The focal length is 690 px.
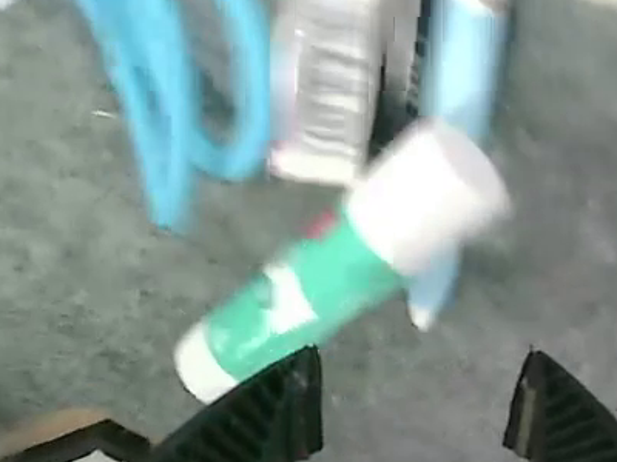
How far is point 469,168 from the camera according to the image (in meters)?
0.097

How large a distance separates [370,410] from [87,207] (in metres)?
0.083

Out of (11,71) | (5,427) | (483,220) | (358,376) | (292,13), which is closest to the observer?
(483,220)

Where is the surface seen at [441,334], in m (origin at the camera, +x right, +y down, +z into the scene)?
(0.032, 0.025, 0.162)

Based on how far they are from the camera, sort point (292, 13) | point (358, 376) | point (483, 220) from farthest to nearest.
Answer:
point (358, 376) > point (292, 13) > point (483, 220)

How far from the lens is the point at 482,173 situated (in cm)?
9.8

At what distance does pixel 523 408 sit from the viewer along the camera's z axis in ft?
0.364

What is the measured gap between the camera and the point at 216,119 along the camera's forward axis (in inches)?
5.84

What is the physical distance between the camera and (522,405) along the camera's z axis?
4.40 inches

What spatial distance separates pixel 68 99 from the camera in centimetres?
15.1

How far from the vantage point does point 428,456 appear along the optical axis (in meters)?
0.178

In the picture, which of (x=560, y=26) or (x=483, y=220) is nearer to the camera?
(x=483, y=220)

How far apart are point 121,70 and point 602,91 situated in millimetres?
95

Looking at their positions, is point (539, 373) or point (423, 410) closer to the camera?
point (539, 373)

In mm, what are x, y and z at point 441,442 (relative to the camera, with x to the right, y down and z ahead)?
(34, 55, 175)

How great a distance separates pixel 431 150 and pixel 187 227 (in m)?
0.078

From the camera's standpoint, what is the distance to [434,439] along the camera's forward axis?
17.5cm

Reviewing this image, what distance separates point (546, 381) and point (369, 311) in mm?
56

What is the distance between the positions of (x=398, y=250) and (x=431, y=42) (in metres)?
0.046

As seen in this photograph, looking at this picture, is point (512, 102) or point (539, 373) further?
point (512, 102)

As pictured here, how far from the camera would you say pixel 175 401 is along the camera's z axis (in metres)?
0.182

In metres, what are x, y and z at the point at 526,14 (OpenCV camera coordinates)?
(0.042, -0.041, 0.132)

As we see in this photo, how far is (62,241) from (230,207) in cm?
4.0
